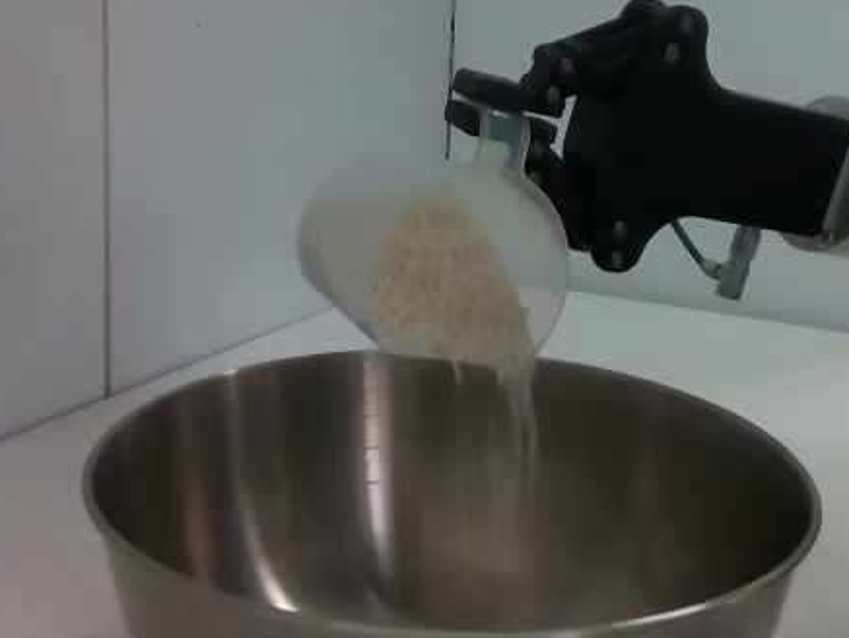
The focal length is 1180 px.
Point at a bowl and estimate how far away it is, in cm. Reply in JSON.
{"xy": [329, 508], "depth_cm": 45.5}
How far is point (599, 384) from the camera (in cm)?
46.9
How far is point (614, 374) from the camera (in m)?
0.47
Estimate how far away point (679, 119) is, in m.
0.42
